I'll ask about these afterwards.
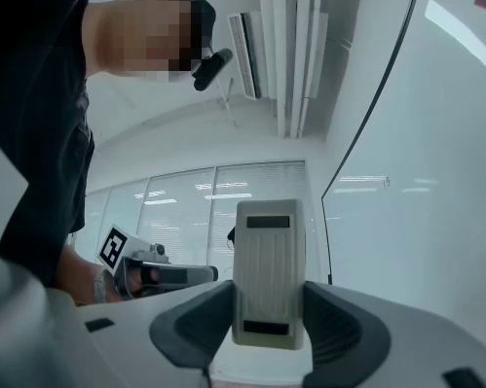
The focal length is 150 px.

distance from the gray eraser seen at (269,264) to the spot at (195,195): 72.9 inches
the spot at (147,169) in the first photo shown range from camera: 92.2 inches
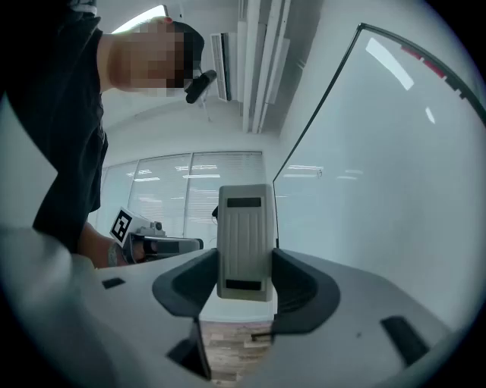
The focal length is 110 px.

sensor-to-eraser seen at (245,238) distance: 3.7 inches
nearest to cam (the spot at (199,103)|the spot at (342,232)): the spot at (342,232)
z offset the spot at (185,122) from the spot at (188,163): 10.2 inches
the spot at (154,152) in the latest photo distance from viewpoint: 68.6 inches
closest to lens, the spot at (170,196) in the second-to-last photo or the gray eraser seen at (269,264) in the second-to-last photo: the gray eraser seen at (269,264) in the second-to-last photo
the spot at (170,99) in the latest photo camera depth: 74.3 inches
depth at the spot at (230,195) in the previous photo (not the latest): 67.0 inches
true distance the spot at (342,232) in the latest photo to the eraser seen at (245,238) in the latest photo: 15.7 inches
